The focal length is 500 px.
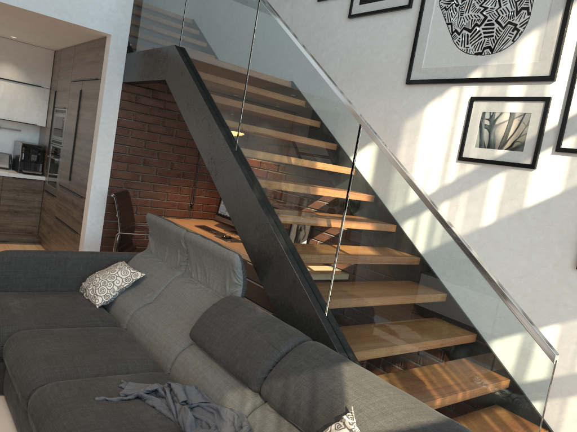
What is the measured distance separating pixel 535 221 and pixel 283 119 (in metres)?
1.53

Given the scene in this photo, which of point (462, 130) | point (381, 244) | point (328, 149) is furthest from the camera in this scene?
point (462, 130)

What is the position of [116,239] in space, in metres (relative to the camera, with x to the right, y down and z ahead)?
(-1.53, 0.21, 4.44)

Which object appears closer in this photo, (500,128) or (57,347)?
(57,347)

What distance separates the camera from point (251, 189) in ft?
9.59

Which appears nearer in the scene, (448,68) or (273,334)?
(273,334)

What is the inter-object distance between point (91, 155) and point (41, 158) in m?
1.82

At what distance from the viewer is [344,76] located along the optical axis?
13.5 feet

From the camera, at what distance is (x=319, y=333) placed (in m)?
2.39

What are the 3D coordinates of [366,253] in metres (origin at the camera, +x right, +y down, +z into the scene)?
(0.35, 0.17, 2.25)

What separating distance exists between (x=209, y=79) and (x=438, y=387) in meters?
2.52

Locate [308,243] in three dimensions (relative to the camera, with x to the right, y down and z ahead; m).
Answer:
(0.10, 0.14, 2.56)

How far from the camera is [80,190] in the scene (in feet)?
16.3

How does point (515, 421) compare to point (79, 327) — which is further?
point (79, 327)

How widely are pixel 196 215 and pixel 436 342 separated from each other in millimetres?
3887

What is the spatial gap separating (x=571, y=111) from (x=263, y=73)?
5.64 feet

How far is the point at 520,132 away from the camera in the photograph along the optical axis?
291 centimetres

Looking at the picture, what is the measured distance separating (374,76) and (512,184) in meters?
1.42

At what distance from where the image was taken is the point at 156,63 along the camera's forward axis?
4113 millimetres

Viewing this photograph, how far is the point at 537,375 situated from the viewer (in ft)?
5.37

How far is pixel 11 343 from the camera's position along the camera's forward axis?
256 cm

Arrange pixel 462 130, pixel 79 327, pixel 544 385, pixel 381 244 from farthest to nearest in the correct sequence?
pixel 462 130, pixel 79 327, pixel 381 244, pixel 544 385

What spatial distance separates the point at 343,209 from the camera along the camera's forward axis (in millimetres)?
2381
